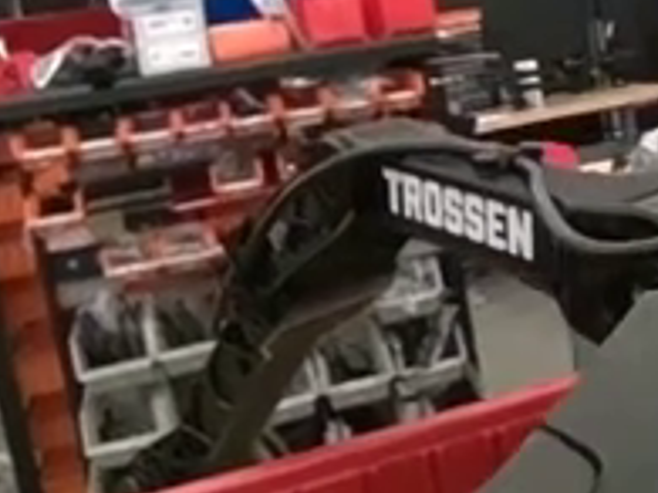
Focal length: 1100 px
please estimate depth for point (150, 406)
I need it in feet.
8.6 feet
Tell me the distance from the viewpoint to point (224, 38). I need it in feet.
8.2 feet
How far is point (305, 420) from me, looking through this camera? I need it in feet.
8.4 feet
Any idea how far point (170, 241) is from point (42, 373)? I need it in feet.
1.8 feet
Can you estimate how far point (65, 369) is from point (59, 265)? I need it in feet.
0.8 feet
